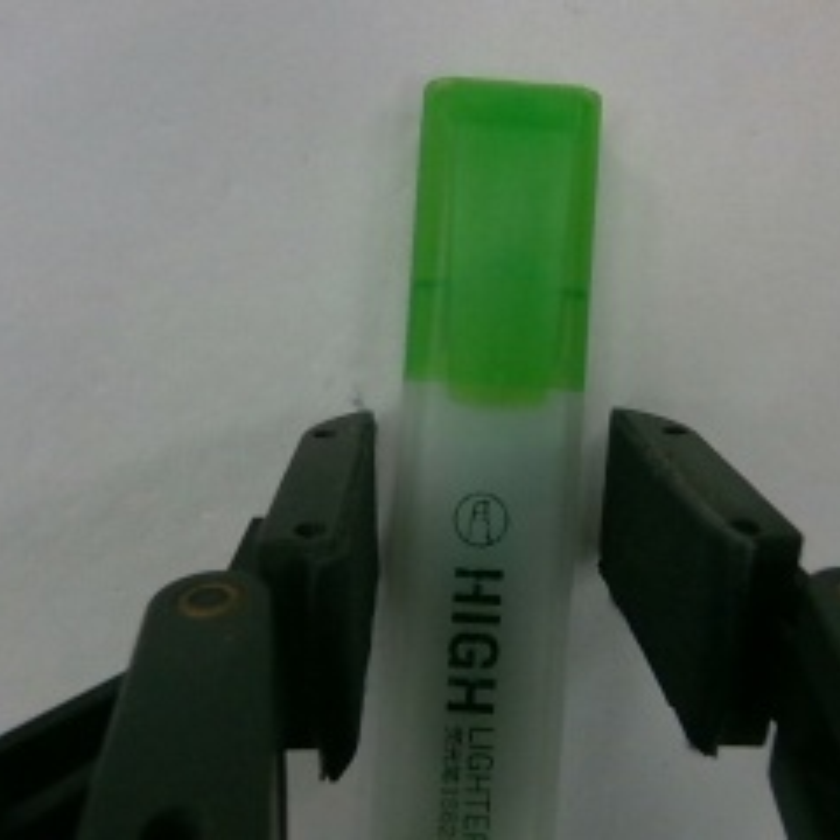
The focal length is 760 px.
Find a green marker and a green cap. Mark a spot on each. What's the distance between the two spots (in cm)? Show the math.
Green marker: at (484, 530), depth ≈ 9.9 cm
Green cap: at (509, 134), depth ≈ 9.9 cm
Gap in the image plane ≈ 5.2 cm
Depth gap = 9.9 - 9.9 = 0.0 cm
Distance = sqrt(gap in the image plane^2 + depth gap^2) = sqrt(5.2^2 + 0.0^2) = 5.2 cm
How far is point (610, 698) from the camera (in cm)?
11.2
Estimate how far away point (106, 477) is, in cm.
11.0
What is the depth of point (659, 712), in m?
0.112
